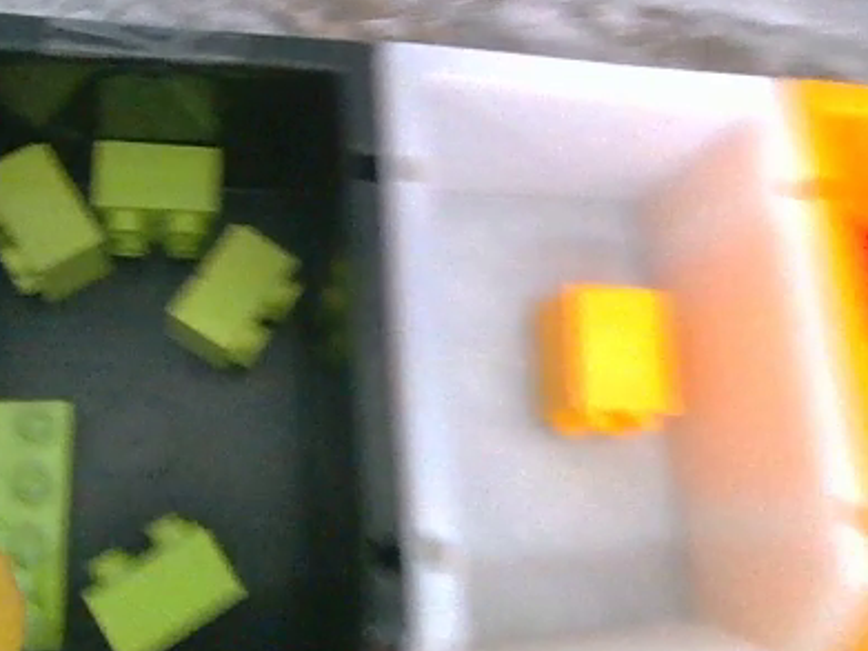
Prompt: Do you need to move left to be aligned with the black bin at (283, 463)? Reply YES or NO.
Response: YES

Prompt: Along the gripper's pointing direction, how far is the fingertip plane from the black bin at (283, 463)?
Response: approximately 139 millimetres

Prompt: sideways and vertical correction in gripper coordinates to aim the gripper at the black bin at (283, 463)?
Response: left 49 millimetres and down 90 millimetres

